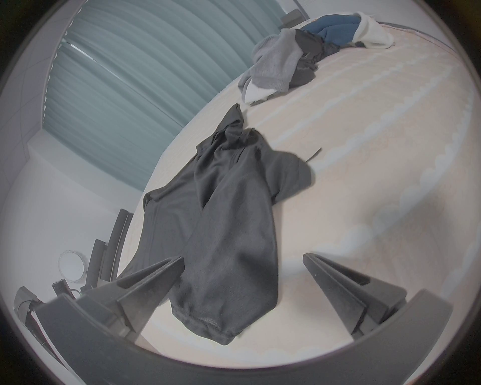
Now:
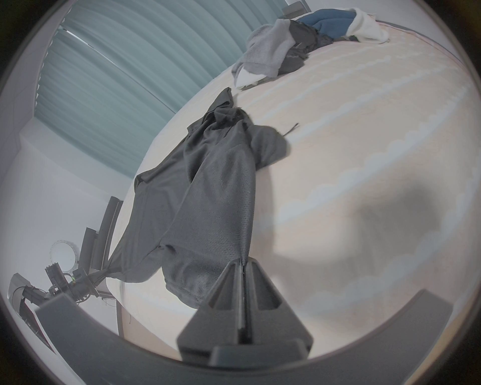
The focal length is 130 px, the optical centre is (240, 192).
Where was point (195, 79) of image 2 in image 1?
[199, 92]
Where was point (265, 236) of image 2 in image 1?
[294, 282]
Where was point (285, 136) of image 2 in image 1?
[308, 163]
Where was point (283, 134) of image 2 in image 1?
[305, 161]
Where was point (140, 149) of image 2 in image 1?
[148, 162]
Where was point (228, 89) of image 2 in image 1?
[237, 105]
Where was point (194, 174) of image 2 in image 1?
[206, 201]
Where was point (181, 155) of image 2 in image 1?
[190, 176]
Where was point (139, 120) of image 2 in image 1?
[147, 135]
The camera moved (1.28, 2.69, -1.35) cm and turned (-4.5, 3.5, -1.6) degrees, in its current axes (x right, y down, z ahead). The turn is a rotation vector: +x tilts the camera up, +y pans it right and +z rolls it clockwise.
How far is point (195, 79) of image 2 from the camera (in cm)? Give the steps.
In image 1: (199, 92)
Lens distortion: too large to triangulate
Estimated depth ≈ 104.2 cm
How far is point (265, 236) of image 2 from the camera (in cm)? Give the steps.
In image 1: (294, 282)
Lens distortion: too large to triangulate
Estimated depth ≈ 10.5 cm
